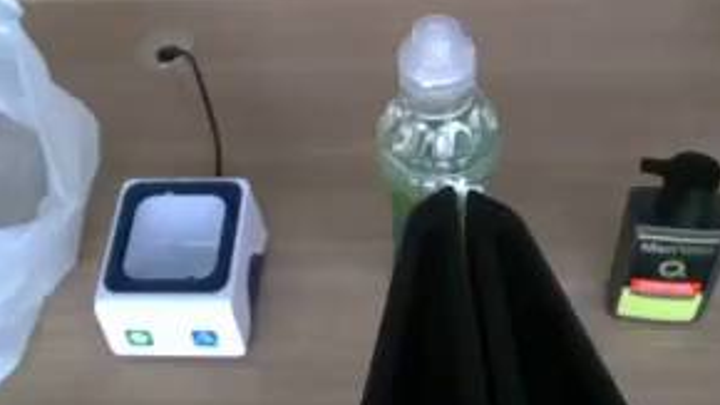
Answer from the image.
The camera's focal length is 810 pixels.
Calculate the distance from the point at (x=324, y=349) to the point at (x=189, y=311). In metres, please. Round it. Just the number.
0.10

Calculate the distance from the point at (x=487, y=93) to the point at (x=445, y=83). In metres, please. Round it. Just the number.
0.28

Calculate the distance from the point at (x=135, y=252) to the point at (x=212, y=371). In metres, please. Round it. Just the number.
0.10

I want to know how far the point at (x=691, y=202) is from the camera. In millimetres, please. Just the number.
490

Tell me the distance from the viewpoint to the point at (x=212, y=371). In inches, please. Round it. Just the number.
22

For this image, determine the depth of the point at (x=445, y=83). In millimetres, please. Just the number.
450

